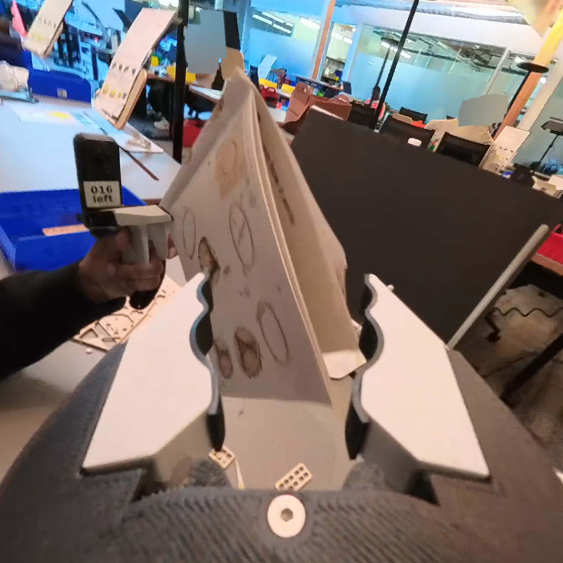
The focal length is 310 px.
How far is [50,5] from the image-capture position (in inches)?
80.91

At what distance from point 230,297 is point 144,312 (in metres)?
0.47

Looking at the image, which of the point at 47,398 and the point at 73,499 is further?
the point at 47,398

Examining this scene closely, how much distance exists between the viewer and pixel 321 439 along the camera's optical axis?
48.5 centimetres

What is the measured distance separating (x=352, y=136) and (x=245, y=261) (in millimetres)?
463

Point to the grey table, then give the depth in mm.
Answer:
[10,432], 401 mm

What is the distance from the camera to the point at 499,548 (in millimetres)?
46

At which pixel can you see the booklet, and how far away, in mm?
[250,271], 198 mm

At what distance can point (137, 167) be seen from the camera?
3.995 feet

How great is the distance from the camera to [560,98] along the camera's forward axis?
5.03m

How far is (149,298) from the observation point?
394mm

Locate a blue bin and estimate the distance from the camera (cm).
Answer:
[33, 227], 75.6 cm

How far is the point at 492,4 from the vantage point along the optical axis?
195.46 inches

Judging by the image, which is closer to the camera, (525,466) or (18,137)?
(525,466)

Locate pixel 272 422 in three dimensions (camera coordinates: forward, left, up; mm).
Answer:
(493, 14, -230)

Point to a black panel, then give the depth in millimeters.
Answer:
(419, 231), 483 millimeters

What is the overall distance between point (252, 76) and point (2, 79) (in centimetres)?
336.2

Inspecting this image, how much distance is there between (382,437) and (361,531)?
0.074 ft

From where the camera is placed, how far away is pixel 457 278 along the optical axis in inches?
17.60

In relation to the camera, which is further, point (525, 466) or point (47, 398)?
point (47, 398)

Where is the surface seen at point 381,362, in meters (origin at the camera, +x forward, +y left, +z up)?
(0.083, -0.027, -0.022)
